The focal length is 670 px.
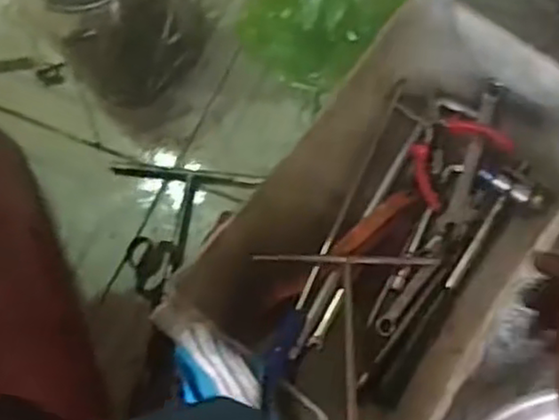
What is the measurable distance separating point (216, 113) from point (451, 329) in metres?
0.372

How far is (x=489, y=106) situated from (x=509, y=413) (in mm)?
342

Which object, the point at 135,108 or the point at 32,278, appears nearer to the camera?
the point at 32,278

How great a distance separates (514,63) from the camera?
69.3 cm

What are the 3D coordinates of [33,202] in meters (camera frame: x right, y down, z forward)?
(-0.255, -0.010, 0.756)

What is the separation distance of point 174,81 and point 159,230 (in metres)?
0.183

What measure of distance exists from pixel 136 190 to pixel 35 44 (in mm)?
242

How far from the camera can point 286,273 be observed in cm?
70.4

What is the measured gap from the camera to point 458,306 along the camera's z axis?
71.0 cm

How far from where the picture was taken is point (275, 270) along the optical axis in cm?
70.2

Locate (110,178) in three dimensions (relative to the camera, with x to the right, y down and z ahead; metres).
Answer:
(-0.190, -0.038, 0.808)

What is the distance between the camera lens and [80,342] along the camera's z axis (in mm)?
687

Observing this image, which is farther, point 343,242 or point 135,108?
point 135,108

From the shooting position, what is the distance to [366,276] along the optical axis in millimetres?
716

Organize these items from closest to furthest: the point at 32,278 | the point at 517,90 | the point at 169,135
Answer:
the point at 32,278, the point at 517,90, the point at 169,135

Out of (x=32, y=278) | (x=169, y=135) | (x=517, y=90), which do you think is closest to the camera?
(x=32, y=278)

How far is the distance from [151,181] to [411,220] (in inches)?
11.81

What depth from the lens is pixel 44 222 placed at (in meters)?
0.761

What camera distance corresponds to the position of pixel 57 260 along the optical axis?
73.8 cm

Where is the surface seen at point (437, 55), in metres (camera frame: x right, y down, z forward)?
(0.185, -0.181, 0.757)

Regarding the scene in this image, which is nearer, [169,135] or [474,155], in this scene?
[474,155]

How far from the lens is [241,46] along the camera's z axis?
82.0 centimetres

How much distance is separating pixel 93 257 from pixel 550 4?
634 mm
